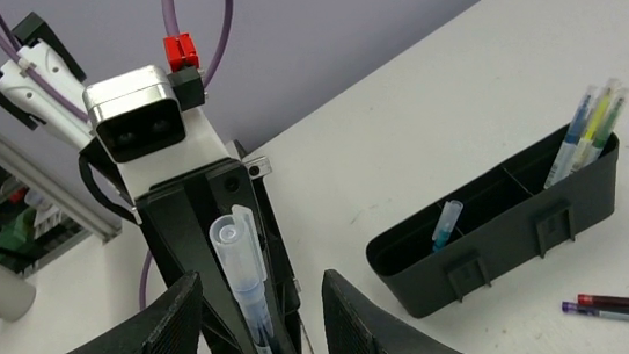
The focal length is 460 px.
[request] Need to know: does aligning with the blue pen at pixel (561,168) require a leftward move of the jaws? (yes/no)
[reply] No
[request] Teleop check — nudging the hand 400 mm forward, would it still be short of the black organiser at pixel (514,218)? (yes/no)
[reply] No
[request] The blue pen at pixel (561,168) — depth?
[reply] ~423 mm
